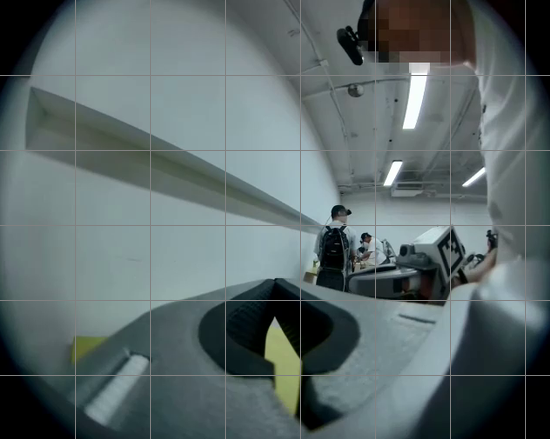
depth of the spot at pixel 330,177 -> about 2.70 metres
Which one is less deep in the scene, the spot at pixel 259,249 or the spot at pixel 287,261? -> the spot at pixel 259,249
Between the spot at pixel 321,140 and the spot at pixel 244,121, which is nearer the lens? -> the spot at pixel 244,121
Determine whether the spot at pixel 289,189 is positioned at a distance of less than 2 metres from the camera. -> yes
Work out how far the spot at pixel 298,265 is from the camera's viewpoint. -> about 1.56 metres
